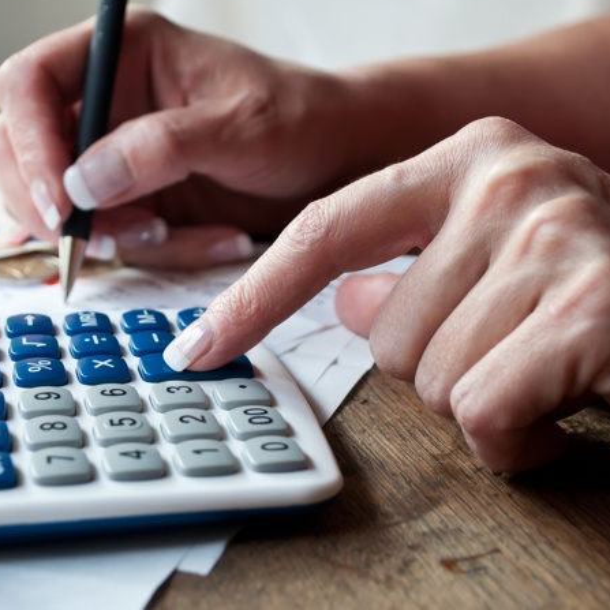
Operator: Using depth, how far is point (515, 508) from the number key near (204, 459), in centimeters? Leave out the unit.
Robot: 6.5
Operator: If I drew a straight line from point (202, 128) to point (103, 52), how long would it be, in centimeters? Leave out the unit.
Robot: 3.7
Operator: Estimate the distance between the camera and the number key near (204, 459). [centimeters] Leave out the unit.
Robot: 27.1
